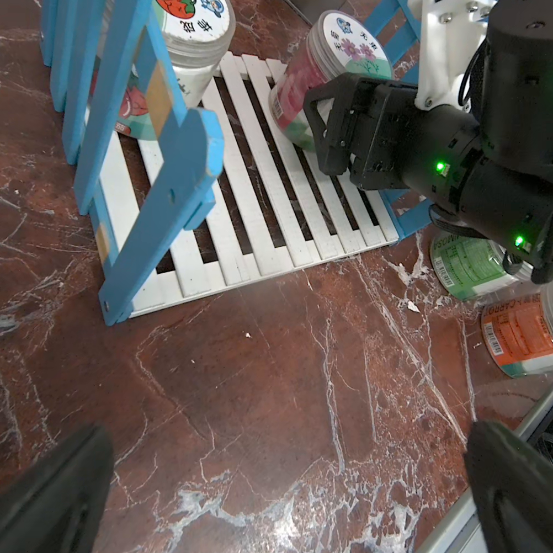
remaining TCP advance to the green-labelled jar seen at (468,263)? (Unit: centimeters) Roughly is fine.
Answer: 28
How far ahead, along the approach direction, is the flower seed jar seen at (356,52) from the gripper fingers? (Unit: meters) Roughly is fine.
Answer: 0.28
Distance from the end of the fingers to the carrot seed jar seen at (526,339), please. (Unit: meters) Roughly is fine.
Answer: 0.39
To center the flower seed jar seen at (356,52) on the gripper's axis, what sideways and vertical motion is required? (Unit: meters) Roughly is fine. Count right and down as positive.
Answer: 0.06, -0.07
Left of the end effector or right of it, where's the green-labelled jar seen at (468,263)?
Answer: right
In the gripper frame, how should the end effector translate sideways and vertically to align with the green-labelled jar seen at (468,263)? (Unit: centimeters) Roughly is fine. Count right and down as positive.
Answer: 19, 12
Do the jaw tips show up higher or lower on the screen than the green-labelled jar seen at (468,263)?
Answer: lower
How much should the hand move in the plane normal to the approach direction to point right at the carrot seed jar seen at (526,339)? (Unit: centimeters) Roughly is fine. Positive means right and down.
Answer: 25, 18
